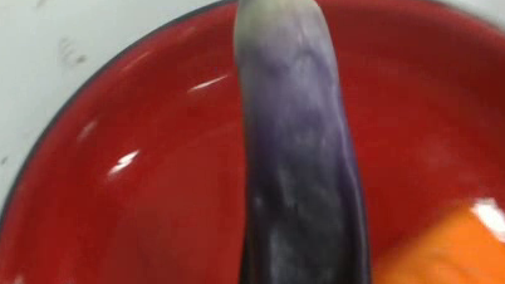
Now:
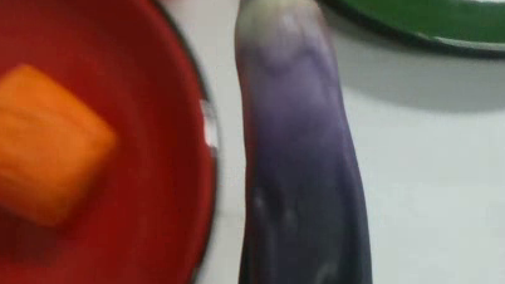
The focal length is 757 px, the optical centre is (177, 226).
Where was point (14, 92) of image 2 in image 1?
[464, 241]
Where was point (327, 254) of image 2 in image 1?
moved
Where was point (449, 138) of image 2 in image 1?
out of view
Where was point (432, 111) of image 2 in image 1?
out of view
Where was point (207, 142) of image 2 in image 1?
out of view
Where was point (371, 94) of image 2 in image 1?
out of view
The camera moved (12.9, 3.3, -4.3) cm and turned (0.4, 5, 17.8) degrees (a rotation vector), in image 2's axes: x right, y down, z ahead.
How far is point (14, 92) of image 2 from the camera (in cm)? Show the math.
Match in image 1: (464, 241)
Lens distortion: small
With the camera's turn undone = (464, 241) rotated by (-0.4, -5, -17.8) degrees = (384, 170)
Shift in x = 384 - 14 = 370 px
Pixels from centre = 384 - 177 = 207 px
Depth = (focal length * move right - pixels from centre * move ahead) / shift = (757 * 12.9 - 207 * (-4.3)) / 370 = (9765.3 - (-890.1)) / 370 = 10655.4 / 370 = 28.8 cm
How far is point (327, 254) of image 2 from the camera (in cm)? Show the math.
Match in image 1: it moved, so can't triangulate
Depth by eye: about 14.9 cm
